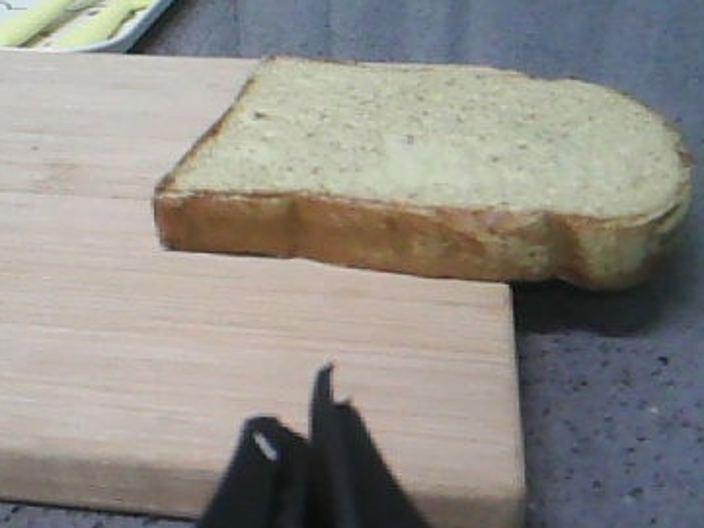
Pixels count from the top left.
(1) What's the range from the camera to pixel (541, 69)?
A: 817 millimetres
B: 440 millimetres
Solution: B
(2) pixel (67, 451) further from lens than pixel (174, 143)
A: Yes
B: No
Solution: B
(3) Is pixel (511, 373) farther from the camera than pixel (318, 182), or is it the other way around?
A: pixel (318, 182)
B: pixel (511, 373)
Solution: A
